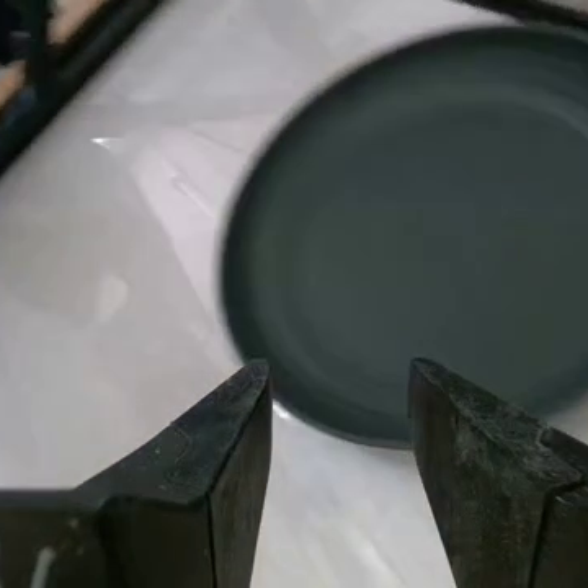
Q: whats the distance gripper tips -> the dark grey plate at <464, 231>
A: ~5.7in.
